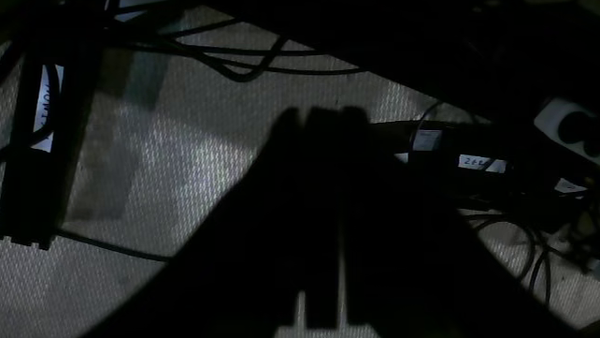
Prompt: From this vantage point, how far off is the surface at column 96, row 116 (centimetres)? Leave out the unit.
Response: 57.1

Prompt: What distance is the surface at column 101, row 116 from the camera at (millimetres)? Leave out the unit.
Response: 572

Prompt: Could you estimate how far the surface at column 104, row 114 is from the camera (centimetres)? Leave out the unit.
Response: 57.1

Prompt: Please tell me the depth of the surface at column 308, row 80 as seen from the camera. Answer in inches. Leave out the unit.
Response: 22.9

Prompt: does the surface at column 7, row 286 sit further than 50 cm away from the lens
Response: yes

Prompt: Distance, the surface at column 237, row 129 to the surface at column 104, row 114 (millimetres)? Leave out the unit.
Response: 139

